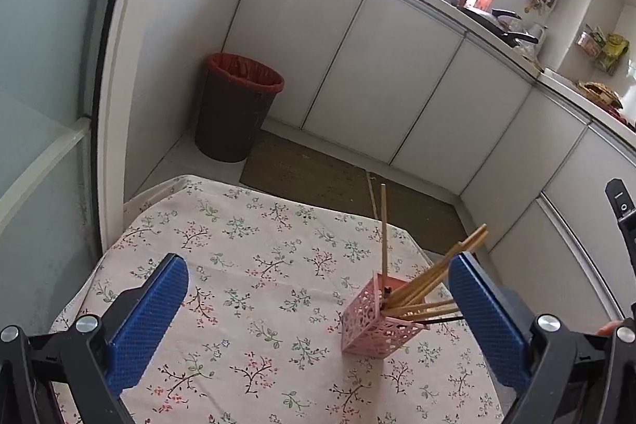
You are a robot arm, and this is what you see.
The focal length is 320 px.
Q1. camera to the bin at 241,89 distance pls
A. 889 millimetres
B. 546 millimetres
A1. A.

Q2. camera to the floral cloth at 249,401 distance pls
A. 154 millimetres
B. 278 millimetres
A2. B.

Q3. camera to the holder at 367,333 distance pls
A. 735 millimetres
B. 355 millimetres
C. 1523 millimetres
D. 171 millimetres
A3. B.

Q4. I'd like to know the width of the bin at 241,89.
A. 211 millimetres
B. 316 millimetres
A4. A.

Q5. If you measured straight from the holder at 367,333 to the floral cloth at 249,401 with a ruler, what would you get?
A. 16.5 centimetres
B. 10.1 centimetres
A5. A.

